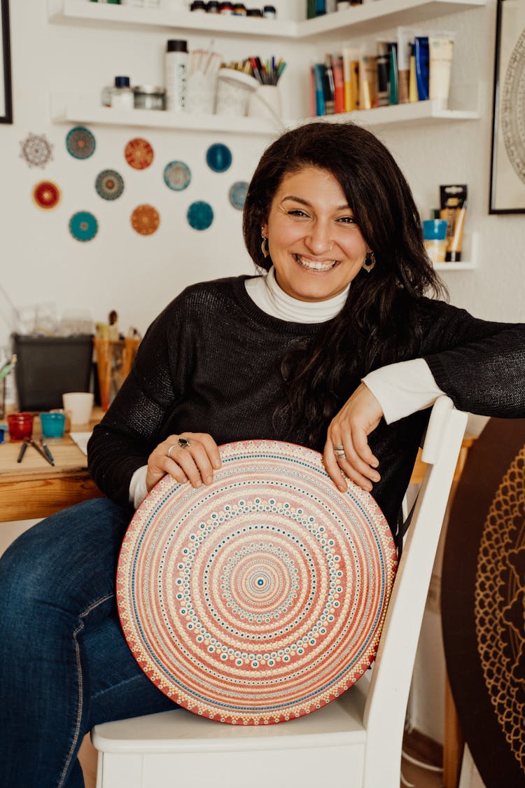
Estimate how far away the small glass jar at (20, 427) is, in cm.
199.8
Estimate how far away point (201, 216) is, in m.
2.61
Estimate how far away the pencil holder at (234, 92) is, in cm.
246.7
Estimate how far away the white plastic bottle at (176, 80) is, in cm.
241.2
